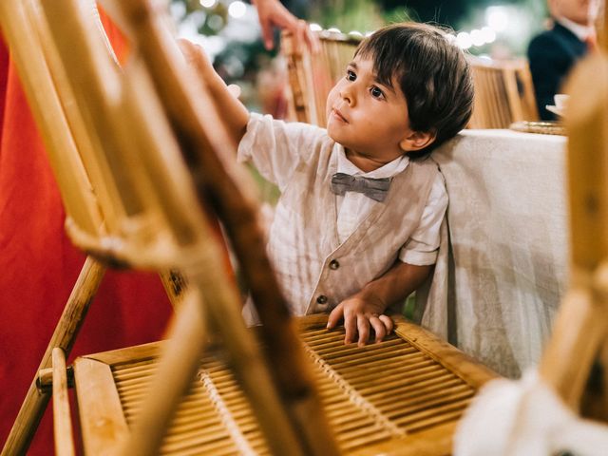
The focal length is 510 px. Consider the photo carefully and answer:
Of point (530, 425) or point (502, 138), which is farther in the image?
point (502, 138)

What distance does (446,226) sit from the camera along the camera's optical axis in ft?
2.98

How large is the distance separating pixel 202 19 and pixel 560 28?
4.09 feet

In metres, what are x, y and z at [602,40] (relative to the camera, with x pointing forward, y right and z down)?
(0.24, 0.14, -0.09)

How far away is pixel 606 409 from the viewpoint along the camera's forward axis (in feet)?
0.81

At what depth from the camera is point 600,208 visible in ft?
0.70

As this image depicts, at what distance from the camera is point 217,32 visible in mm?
1916

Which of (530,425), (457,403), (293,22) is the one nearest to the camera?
(530,425)

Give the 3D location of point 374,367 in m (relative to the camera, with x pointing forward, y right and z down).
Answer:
(0.66, 0.09, 0.18)

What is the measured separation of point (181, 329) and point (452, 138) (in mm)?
759

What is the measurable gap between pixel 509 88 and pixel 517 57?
3.76ft

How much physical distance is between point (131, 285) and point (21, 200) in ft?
0.82

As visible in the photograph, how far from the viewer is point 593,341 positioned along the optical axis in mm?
223

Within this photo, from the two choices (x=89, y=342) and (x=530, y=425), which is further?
(x=89, y=342)

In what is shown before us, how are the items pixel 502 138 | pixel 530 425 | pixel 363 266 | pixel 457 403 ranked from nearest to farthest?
pixel 530 425 < pixel 457 403 < pixel 502 138 < pixel 363 266

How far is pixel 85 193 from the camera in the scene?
0.38 meters

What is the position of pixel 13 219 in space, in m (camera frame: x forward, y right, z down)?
(0.91, -0.52, -0.01)

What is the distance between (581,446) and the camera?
221 millimetres

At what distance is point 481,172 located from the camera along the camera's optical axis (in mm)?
818

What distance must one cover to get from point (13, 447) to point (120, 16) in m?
0.72

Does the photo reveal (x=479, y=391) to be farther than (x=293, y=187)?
No

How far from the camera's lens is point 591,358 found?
0.75 feet

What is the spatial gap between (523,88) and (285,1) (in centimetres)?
117
